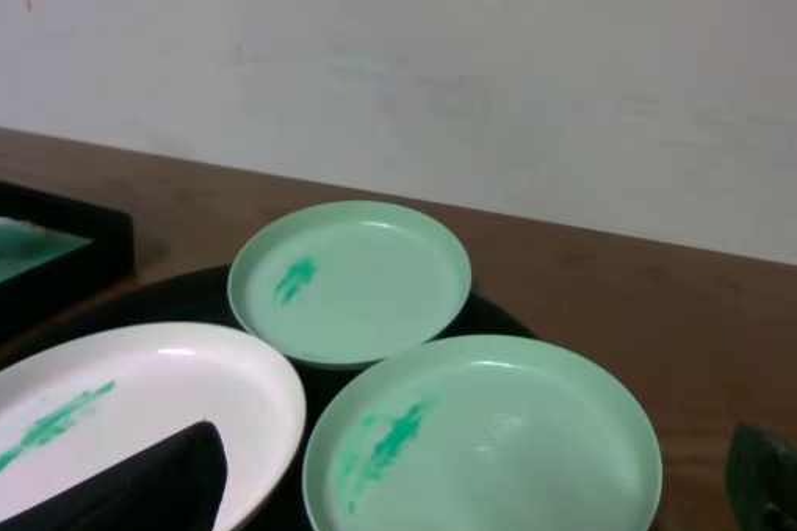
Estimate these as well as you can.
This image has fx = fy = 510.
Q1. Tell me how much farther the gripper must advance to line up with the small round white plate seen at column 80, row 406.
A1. The approach depth from the fingertips to the small round white plate seen at column 80, row 406 is about 6.4 inches.

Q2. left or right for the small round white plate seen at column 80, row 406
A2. In the photo, the small round white plate seen at column 80, row 406 is found to the left of the gripper.

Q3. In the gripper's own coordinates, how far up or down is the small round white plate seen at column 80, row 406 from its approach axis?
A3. The up/down offset of the small round white plate seen at column 80, row 406 from the tool axis, in the end effector's frame, is 4.6 inches down.

